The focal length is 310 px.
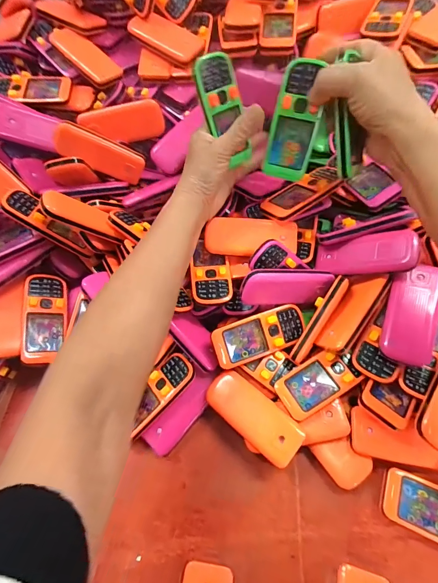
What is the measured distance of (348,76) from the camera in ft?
0.808

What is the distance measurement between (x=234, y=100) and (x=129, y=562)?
0.457 metres

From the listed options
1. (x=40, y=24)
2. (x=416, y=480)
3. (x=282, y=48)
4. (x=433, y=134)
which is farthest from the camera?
(x=40, y=24)

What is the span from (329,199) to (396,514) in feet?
1.079

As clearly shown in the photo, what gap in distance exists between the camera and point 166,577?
0.920 feet

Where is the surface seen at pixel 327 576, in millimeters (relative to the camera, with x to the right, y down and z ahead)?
(96, 253, 279)

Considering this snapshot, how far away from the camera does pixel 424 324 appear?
0.957ft

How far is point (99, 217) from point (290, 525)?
0.378m

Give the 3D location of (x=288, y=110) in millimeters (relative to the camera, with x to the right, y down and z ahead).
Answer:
(68, -176, 300)

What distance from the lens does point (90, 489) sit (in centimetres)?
18.3

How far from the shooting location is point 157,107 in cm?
37.9

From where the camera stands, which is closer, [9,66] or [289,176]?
[289,176]

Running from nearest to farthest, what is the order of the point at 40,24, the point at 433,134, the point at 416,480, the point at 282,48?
the point at 433,134, the point at 416,480, the point at 282,48, the point at 40,24

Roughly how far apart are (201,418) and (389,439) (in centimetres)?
19.1

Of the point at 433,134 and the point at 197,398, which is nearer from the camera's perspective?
the point at 433,134

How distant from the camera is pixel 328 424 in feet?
1.025

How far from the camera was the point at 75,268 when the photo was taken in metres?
0.381

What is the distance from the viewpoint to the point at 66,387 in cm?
19.5

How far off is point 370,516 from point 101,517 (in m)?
0.255

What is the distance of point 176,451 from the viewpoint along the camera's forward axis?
333mm

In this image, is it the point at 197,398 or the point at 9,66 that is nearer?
the point at 197,398

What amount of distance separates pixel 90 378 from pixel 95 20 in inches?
18.57

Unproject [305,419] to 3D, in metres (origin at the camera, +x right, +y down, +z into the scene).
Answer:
(0.085, 0.126, 0.308)
